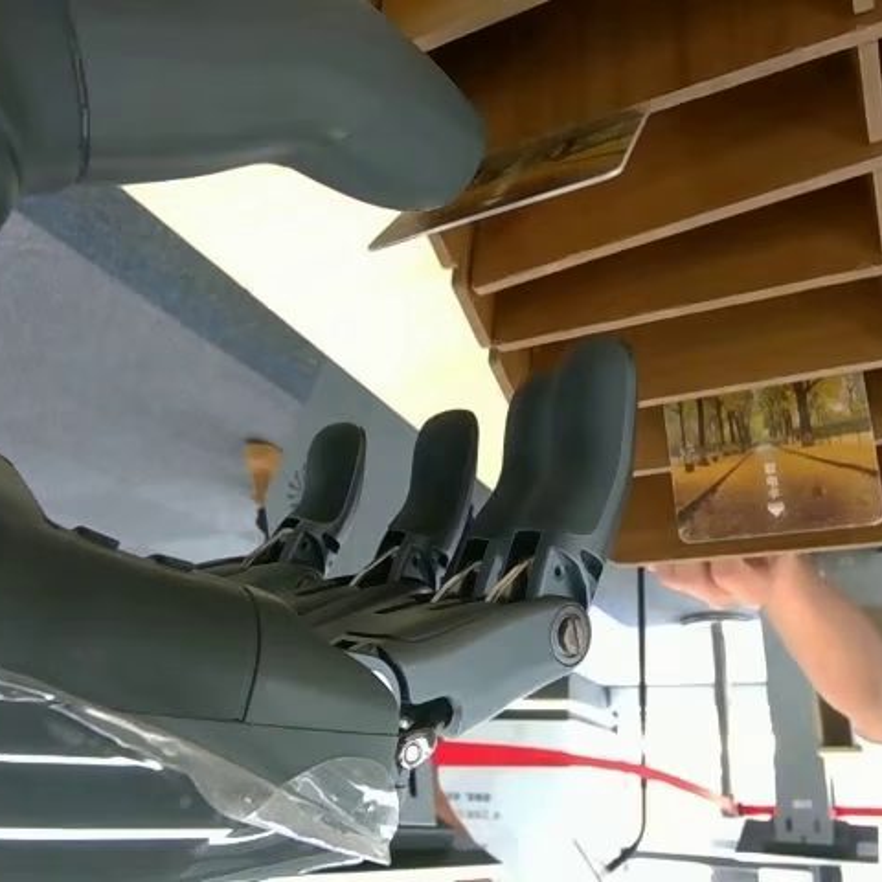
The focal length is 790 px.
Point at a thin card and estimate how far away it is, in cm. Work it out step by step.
Location: (772, 454)
Endpoints: (672, 476), (875, 447)
Size in pixels = sqrt((875 - 672)^2 + (476 - 447)^2) = 205 px
Actual size: about 5.3 cm
Distance = focal length * actual size / size in pixels = 790 * 5.3 / 205 = 20.4 cm
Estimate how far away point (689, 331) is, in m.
0.213
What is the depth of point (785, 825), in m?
3.027
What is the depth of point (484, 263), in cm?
20.5
